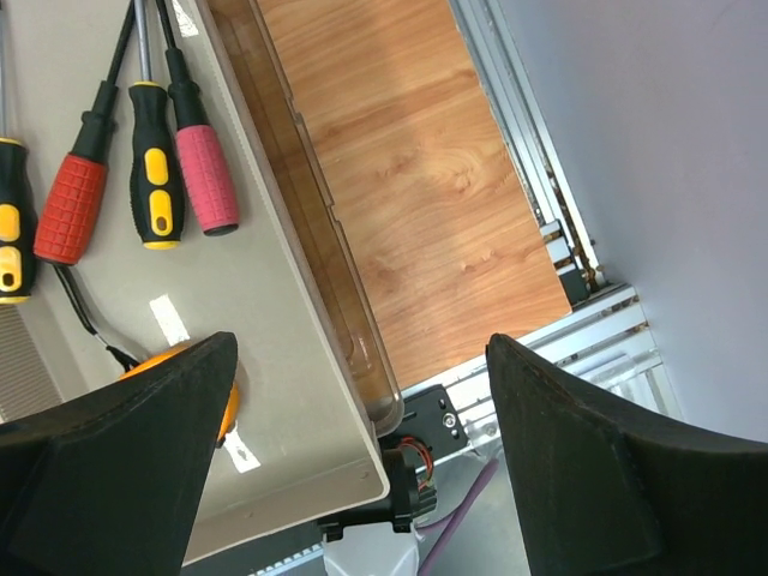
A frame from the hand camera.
Which half of the picture would contain the pink handle at 201,155, left or right, after a flip that keeps the top and bottom edges where they are? -> right
Gripper's trailing side when heading for the black-and-yellow handle at 159,201, camera view: right or left? -> right
From the camera's view, which way should the gripper move to get away from the black-and-yellow handle at 159,201: left or right? -> right
Which way, left or right, should a helper shove the pink handle at 201,155, as seen by the camera, so the gap between it and the gripper shrinks? -> right
